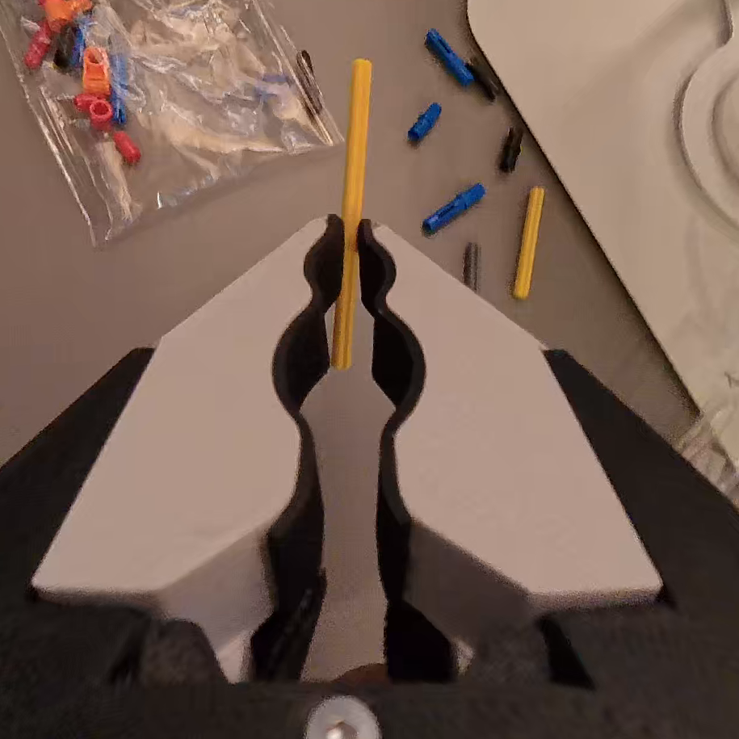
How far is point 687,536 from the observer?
7.3 cm

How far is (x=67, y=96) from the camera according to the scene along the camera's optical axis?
0.685 feet

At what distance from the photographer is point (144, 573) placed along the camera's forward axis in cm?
6.8

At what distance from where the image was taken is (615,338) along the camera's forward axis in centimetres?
22.1

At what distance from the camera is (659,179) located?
0.226 metres

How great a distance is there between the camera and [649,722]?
0.182 feet

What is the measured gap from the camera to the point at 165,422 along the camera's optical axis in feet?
0.272

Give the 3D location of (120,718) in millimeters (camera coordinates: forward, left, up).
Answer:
(54, 19, -26)

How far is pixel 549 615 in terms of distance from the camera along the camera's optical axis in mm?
67

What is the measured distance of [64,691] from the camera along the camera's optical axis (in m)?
0.059
